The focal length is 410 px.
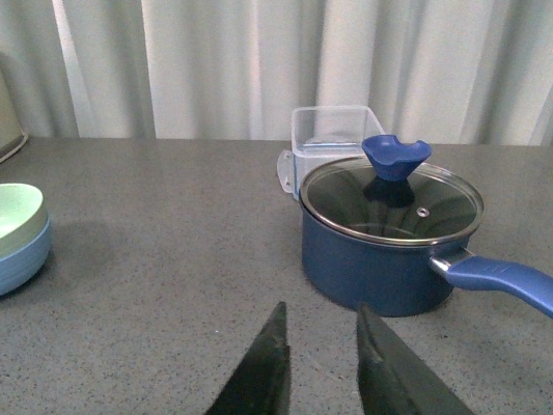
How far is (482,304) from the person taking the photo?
0.382m

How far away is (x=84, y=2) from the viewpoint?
0.659 m

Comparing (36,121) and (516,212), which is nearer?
(516,212)

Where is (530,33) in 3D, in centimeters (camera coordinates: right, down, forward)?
(42.7, -29.2, 69.4)

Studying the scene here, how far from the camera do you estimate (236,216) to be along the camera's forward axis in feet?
1.724

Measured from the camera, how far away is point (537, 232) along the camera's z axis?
1.627 ft

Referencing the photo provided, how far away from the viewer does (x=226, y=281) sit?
0.412 meters

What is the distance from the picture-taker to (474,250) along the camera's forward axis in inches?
18.30

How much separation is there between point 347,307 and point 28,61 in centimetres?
70.0

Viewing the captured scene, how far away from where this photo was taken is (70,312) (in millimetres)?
373

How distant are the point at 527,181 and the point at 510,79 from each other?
22.8 cm

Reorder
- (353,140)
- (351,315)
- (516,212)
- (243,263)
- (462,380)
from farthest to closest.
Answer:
(353,140) > (516,212) > (243,263) > (351,315) > (462,380)

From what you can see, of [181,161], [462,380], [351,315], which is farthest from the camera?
[181,161]

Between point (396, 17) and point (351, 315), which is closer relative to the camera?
point (351, 315)

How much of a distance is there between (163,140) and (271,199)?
306mm

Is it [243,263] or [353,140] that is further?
[353,140]

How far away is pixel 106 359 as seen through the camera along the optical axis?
0.328 meters

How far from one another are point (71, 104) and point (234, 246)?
20.53 inches

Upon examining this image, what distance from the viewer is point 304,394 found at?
0.980 feet

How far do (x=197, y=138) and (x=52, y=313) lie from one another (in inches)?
18.60

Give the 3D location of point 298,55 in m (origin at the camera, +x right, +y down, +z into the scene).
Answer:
(0.037, -0.255, 0.700)

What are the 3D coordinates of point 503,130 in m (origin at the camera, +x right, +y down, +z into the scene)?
(0.429, -0.146, 0.776)

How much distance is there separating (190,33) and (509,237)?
57.2 centimetres
